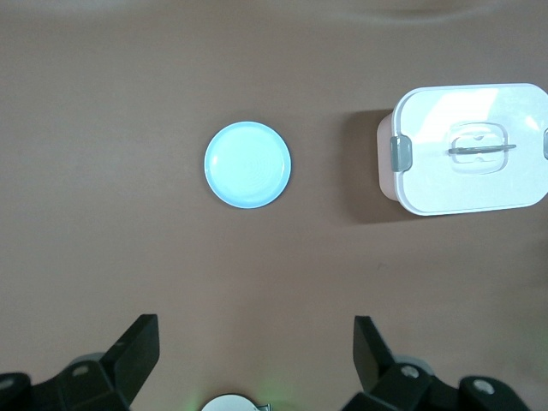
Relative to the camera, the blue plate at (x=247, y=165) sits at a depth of 72.7 cm.
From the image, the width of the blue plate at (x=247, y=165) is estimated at 18.6 cm.
